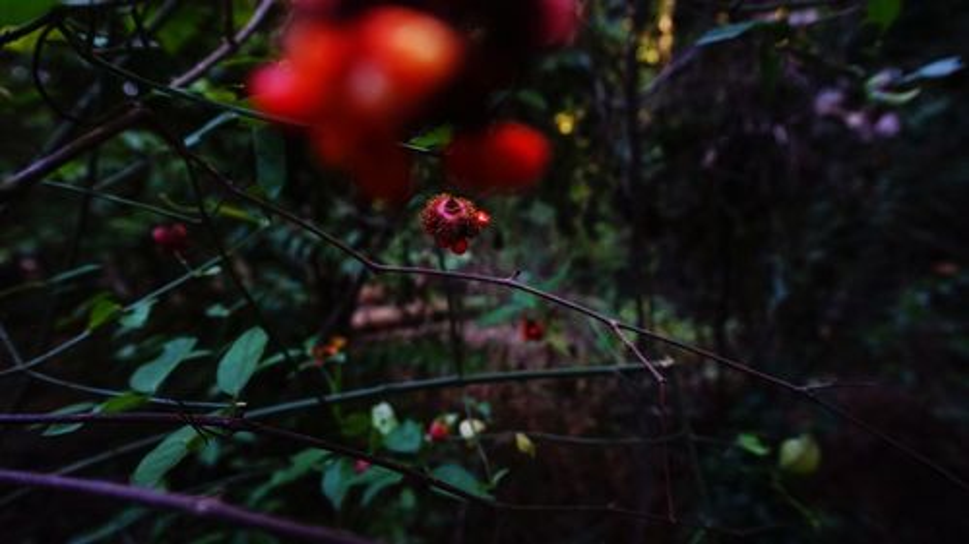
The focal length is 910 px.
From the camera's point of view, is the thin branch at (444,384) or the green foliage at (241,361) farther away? The thin branch lies farther out.
